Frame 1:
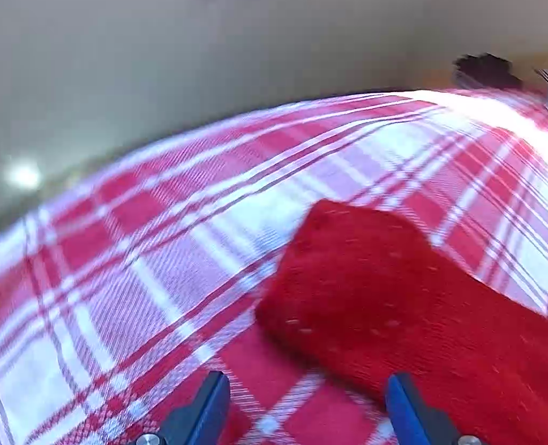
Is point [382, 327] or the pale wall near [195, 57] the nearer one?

It's point [382, 327].

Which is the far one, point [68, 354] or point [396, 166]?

It's point [396, 166].

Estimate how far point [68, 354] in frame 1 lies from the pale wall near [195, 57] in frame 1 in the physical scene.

Around 39.7 inches.

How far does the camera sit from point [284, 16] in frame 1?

I'd estimate 39.1 inches.

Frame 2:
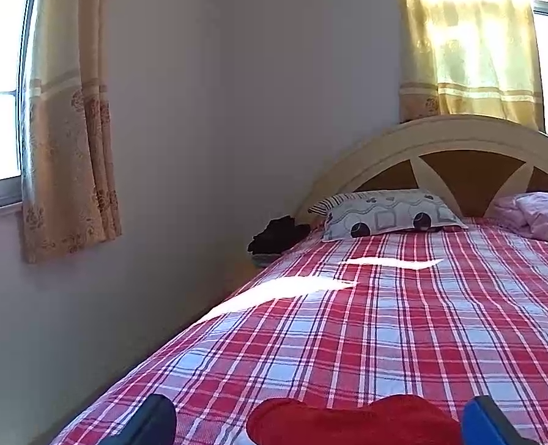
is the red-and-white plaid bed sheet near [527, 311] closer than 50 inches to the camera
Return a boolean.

true

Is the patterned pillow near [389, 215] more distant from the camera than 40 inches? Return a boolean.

true

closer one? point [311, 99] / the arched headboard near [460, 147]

The nearer one is the arched headboard near [460, 147].

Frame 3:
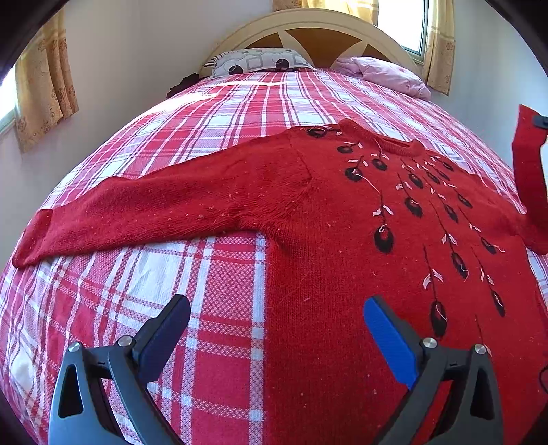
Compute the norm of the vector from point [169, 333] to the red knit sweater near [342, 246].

Straight line: 5.2 inches.

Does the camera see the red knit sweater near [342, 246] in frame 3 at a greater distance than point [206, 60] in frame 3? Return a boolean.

false

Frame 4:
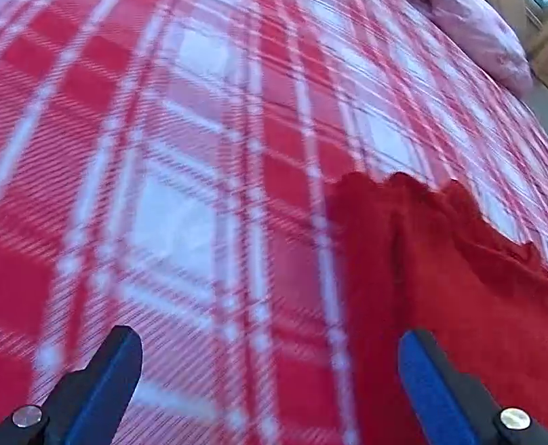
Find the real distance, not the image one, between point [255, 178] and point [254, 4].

That's roughly 11.2 inches.

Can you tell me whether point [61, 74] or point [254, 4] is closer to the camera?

Point [61, 74] is closer.

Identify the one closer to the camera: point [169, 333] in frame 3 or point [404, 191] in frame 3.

Point [169, 333] in frame 3 is closer to the camera.

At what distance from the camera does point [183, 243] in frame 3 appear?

Somewhere near 6.5 inches.

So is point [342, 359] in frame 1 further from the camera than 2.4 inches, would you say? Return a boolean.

true

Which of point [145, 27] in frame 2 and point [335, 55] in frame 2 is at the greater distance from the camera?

Point [335, 55] in frame 2.

